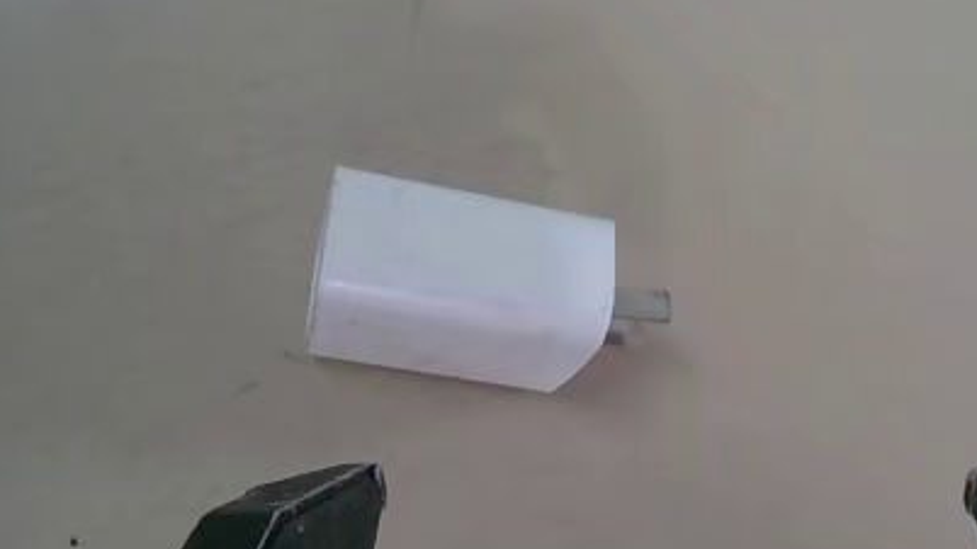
- range to the white charger: 14.2 centimeters
- the white charger est. width: 2.8 centimeters
